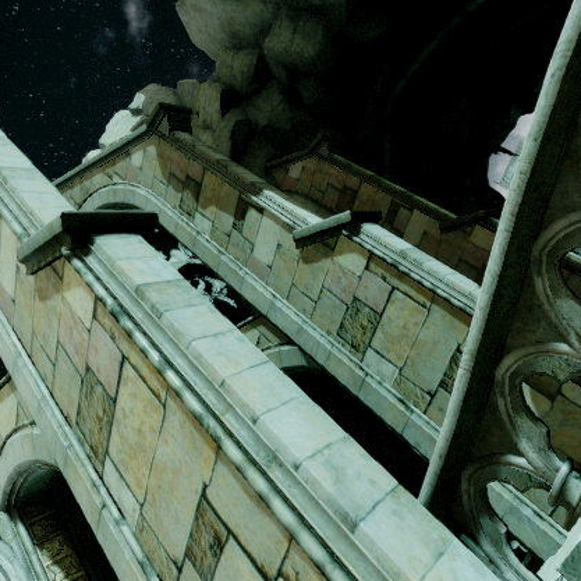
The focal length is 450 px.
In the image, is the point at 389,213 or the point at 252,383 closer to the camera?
the point at 252,383

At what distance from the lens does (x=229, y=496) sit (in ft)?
10.3

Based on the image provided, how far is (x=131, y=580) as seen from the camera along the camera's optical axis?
4287 mm

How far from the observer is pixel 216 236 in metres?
10.0

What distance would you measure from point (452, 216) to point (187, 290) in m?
9.95

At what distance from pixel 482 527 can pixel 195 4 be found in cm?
1999

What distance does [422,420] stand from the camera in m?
6.84

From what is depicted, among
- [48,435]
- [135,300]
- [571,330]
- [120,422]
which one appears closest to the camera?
[571,330]

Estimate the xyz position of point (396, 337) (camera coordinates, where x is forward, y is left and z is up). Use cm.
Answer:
(700, -172, -73)

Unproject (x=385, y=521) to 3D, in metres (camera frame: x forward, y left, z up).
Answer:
(2.54, -0.55, -1.29)

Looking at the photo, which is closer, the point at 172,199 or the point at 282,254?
the point at 282,254

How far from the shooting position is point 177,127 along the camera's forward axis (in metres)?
11.0

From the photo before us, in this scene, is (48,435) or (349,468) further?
(48,435)

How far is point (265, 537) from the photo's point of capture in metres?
2.92

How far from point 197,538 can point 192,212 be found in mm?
8057

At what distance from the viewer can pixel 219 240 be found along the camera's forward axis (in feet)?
32.7

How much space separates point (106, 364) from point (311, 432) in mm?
2209

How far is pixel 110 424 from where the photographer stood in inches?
173

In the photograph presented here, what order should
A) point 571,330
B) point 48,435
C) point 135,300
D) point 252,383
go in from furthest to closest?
point 48,435, point 135,300, point 252,383, point 571,330

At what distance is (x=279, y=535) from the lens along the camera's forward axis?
281 centimetres

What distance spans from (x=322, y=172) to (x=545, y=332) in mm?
13571

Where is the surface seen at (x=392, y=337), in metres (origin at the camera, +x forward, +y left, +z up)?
(7.06, -1.67, -0.74)

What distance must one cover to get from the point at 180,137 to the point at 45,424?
7335 mm
